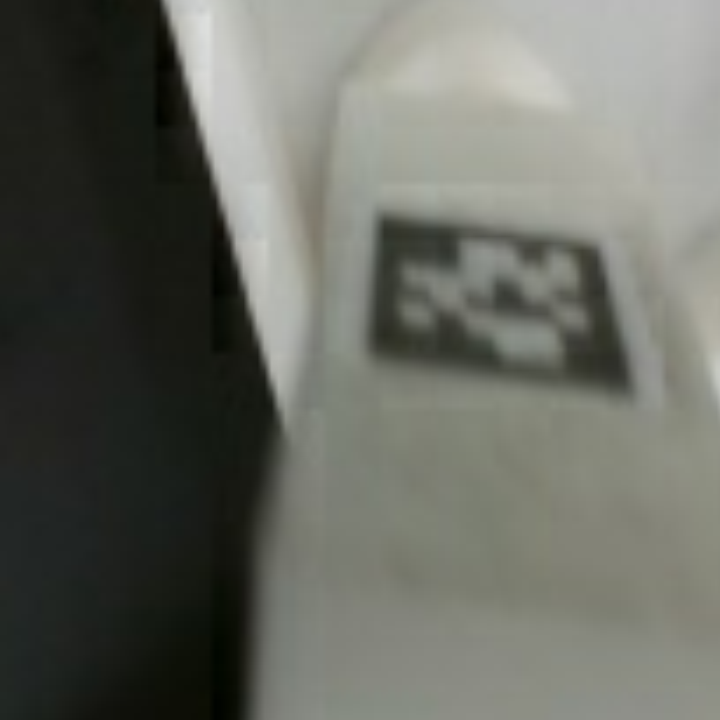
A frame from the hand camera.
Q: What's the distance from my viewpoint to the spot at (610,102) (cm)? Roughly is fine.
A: Roughly 16 cm from the viewpoint.
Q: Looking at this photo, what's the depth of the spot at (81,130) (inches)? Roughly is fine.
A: About 6 in.
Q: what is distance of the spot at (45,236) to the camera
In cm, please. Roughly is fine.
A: Estimated at 16 cm.
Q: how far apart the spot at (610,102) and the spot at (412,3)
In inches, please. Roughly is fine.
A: My estimate is 1 in.
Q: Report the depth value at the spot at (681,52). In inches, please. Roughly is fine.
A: 6 in, roughly.
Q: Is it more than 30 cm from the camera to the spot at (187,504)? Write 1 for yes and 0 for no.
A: 0
